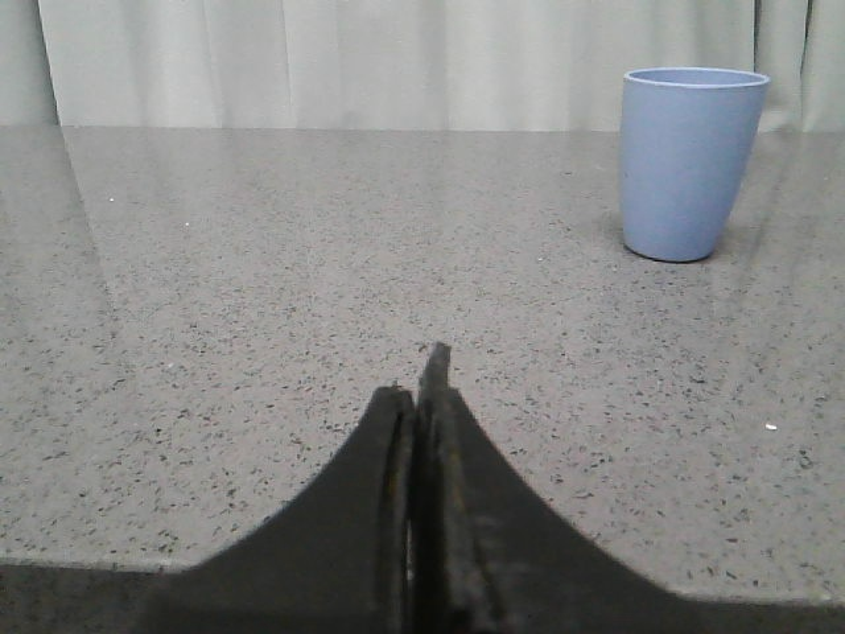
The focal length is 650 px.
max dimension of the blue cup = 5 in
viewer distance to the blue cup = 14 in
